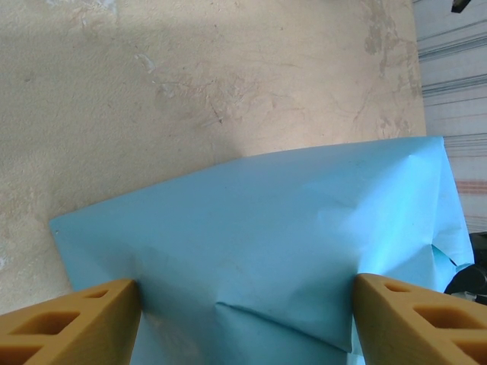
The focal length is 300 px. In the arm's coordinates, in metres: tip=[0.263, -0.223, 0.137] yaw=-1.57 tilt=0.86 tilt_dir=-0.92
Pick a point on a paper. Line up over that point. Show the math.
Paper: at (244, 251)
Going straight down, the gripper lands at: (243, 288)
Offset right in the image ≈ -0.006 m
Offset up in the image ≈ 0.014 m
Image right, in the arm's axes = (cos(yaw), sin(yaw)) = (cos(-1.57), sin(-1.57)) = (0.001, -1.000)
Image up, in the arm's axes = (-sin(yaw), cos(yaw)) = (1.000, 0.001)
Move = offset right × image right + offset up × image up = -0.006 × (0.001, -1.000) + 0.014 × (1.000, 0.001) = (0.014, 0.006) m
New position = tip + move = (0.263, -0.223) + (0.014, 0.006) = (0.277, -0.217) m
Length of the move = √(0.014² + 0.006²) = 0.015 m
Lined up already (within 0.02 m)? 0.015 < 0.02, so yes
